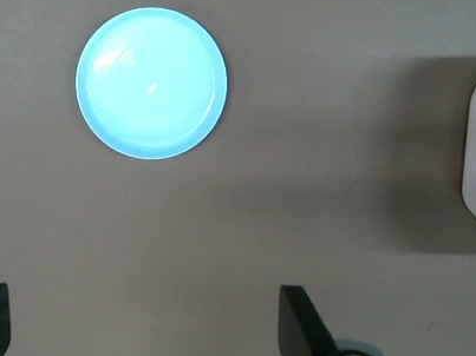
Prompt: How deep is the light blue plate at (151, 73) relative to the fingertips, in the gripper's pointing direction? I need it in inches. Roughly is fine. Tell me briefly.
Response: About 16 inches, forward only.

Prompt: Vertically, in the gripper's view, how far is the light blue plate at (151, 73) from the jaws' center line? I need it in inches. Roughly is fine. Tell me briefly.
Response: I'd say 4 inches up.

